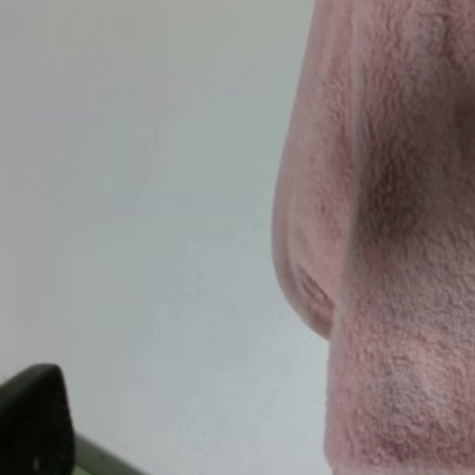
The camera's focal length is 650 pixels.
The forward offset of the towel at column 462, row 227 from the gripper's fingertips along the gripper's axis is 5.8 centimeters.
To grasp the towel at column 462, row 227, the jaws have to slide right.
